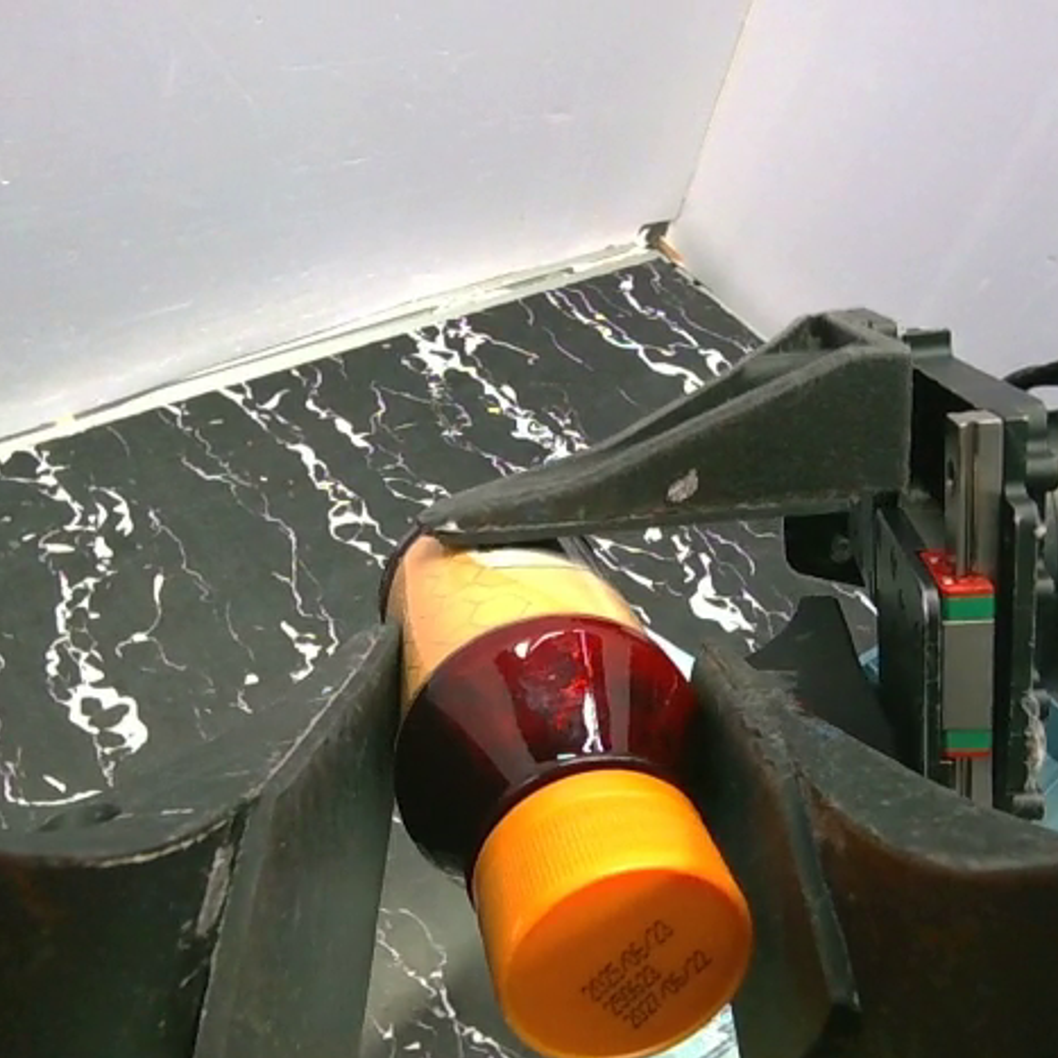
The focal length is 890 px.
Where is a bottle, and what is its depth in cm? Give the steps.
Location: (542, 757)
Edges: (406, 828), (687, 756)
Span in the image = √((687 - 406)² + (828 - 756)²) = 290 px
Actual span ≈ 3.8 cm
Depth = focal length × actual span / span in the image = 890 × 3.8 / 290 = 11.7 cm
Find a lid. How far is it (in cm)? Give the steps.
Location: (608, 896)
Edges: (535, 794), (672, 1044)
Span in the image = √((672 - 535)² + (1044 - 794)²) = 285 px
Actual span ≈ 3.1 cm
Depth = focal length × actual span / span in the image = 890 × 3.1 / 285 = 9.7 cm
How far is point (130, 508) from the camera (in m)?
0.469
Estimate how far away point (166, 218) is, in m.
0.487
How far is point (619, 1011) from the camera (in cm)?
9.3
